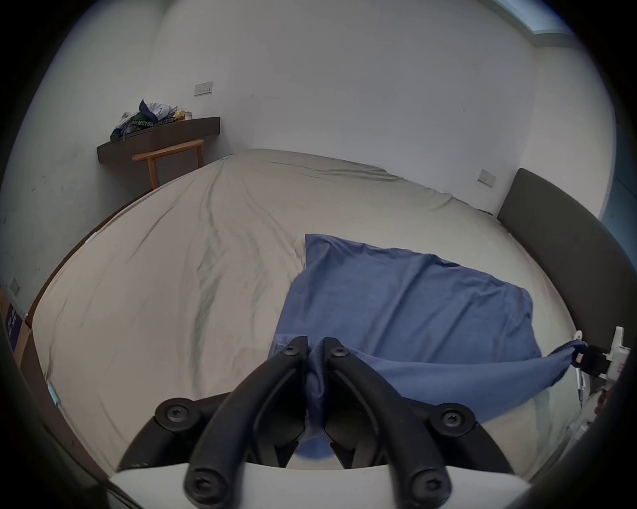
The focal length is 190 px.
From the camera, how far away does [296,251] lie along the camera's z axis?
371mm

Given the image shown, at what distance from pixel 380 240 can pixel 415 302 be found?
19.3cm

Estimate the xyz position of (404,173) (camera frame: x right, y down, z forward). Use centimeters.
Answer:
(57.5, -55.3, 111.2)

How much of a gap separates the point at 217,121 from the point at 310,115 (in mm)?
679

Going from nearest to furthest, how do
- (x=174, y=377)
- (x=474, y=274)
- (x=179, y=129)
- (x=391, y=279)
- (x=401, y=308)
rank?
1. (x=174, y=377)
2. (x=401, y=308)
3. (x=391, y=279)
4. (x=474, y=274)
5. (x=179, y=129)

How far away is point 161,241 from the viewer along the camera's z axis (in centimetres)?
32.0

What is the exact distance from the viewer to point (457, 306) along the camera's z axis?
31.5cm

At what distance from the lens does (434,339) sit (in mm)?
255

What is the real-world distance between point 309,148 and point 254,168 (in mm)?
525

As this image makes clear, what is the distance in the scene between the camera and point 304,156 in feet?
3.487

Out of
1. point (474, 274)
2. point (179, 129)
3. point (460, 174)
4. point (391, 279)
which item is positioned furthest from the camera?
point (460, 174)

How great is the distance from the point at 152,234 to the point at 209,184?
1.050 ft

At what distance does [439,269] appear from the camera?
1.293ft

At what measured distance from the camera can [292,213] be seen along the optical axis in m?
0.486

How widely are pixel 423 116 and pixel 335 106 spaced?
0.560m

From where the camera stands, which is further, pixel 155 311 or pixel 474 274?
pixel 474 274

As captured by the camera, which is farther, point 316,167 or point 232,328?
point 316,167

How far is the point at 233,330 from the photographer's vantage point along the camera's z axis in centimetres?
22.4

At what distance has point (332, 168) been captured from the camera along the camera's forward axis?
3.022 feet

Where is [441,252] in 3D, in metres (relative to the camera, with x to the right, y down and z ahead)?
(0.353, -0.009, 0.471)

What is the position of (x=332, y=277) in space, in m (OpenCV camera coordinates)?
(0.023, 0.038, 0.328)

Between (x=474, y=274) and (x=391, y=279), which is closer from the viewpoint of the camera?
(x=391, y=279)

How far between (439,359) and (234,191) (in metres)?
0.669
